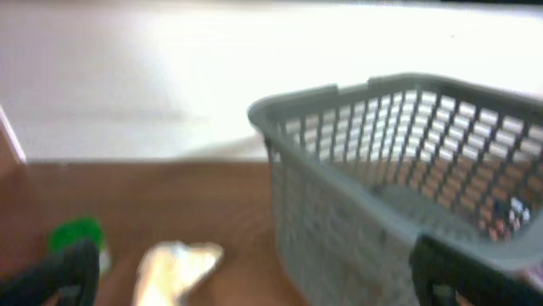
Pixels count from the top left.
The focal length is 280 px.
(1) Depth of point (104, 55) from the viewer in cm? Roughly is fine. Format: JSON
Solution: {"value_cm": 59}
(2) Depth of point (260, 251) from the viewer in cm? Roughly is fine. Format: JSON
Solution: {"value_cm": 49}
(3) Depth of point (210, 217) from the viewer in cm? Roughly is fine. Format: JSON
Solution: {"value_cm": 56}
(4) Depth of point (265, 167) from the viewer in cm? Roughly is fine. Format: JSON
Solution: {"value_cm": 72}
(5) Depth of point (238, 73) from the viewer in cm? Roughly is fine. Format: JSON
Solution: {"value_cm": 63}
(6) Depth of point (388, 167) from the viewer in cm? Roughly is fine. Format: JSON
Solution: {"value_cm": 61}
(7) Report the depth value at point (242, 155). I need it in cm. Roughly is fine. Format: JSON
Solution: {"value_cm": 74}
